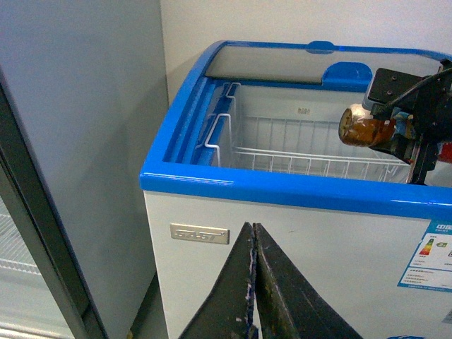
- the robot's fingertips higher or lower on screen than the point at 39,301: higher
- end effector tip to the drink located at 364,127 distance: 29 cm
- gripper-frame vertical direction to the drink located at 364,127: down
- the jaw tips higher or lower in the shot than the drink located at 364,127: lower
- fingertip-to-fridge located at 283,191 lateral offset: 5 cm to the right
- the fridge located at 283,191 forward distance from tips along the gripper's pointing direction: 16 cm
